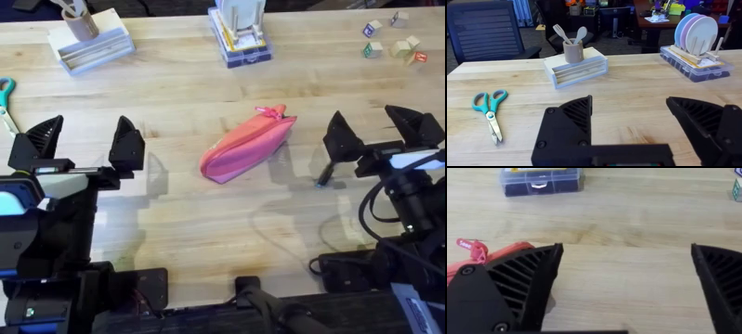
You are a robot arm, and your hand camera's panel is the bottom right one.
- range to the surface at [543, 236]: 0.428 meters
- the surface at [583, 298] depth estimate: 0.349 meters
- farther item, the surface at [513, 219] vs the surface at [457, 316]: the surface at [513, 219]
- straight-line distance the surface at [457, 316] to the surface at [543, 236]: 0.312 meters
